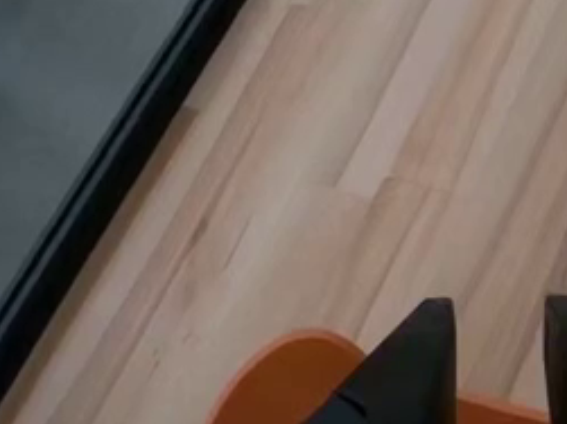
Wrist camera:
> Please tell me the depth of the surface at (x=37, y=127) as seen from the camera. No need to be exact.
About 2.2 m
> I want to know how far the surface at (x=197, y=253) is from the camera. No need to be exact.
About 0.4 m
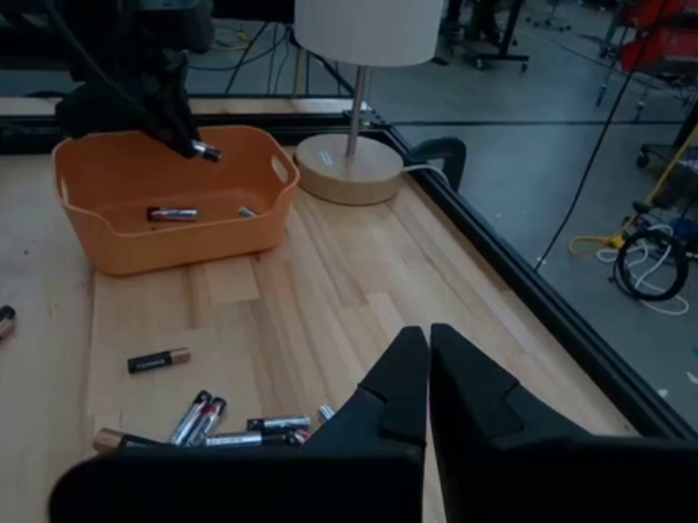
> Please tell me the depth of the surface at (x=519, y=38) as seen from the camera. No need to be exact.
About 5.2 m
> I want to know how far the surface at (x=644, y=92) is from the camera. No need to be exact.
About 3.8 m
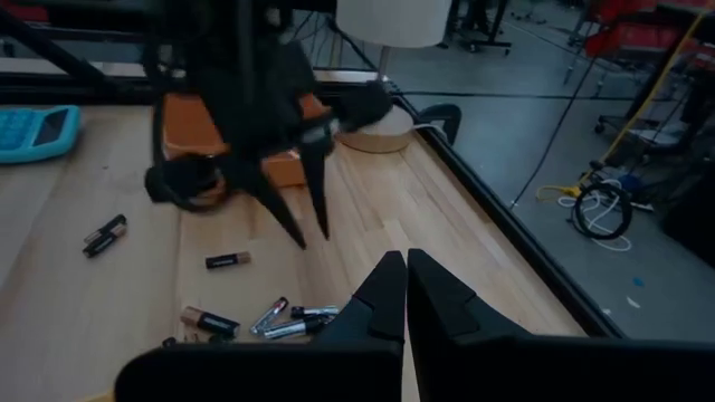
> Please tell me the depth of the surface at (x=666, y=218) as seen from the camera. No need to be exact.
About 2.0 m
> I want to know how far the surface at (x=332, y=217) is from the camera. No need to be exact.
About 0.4 m
